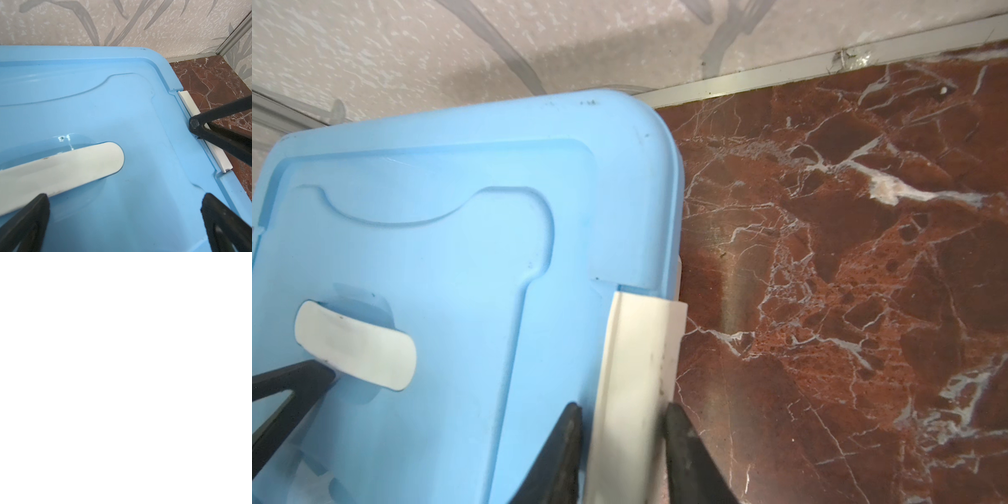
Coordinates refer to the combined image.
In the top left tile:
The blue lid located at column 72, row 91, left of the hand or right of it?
Left.

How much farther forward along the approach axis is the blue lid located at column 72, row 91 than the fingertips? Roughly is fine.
That'd be 3 inches.

